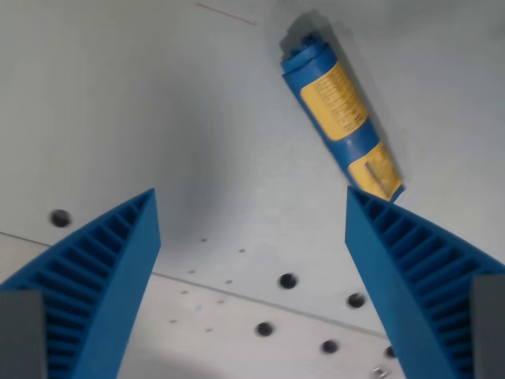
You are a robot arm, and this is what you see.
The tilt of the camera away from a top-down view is 25°.
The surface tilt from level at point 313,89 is 18°.
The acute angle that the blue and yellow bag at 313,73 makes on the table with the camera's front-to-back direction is 33°.
